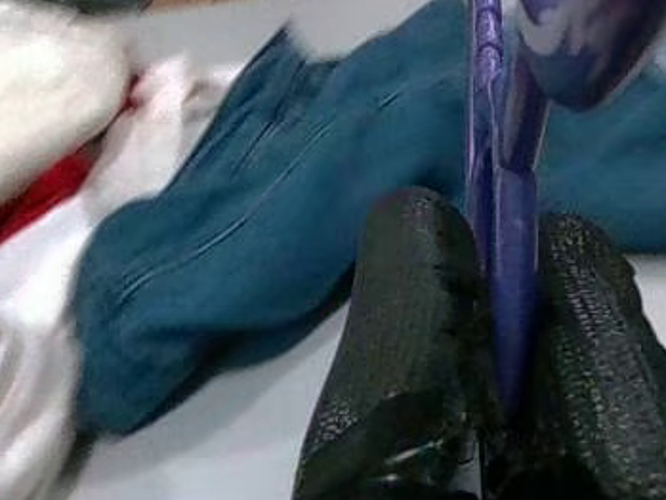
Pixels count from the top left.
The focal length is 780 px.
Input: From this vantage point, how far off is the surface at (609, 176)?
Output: 315 mm
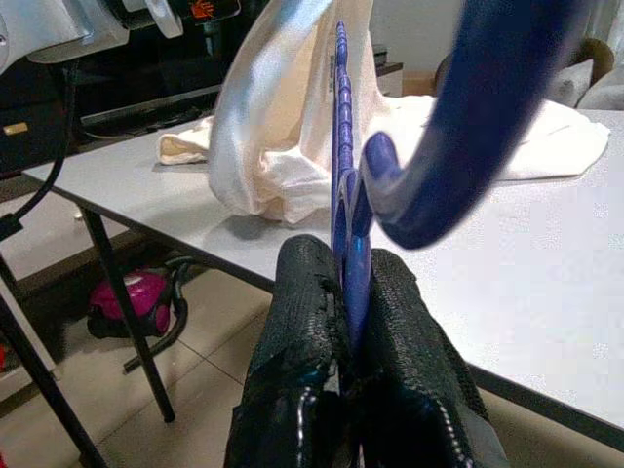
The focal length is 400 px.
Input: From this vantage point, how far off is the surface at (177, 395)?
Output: 1048 mm
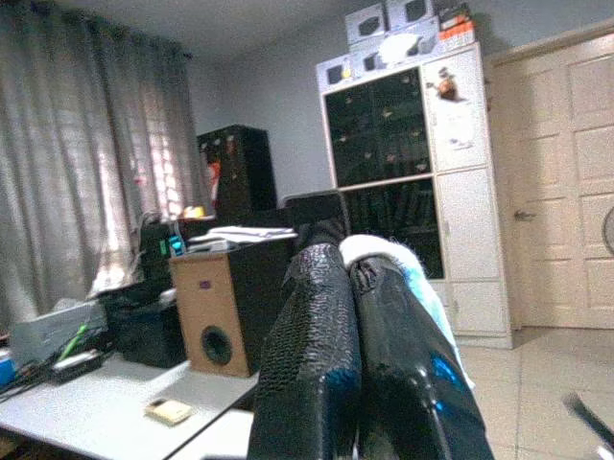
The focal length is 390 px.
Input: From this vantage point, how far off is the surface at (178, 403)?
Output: 898 mm
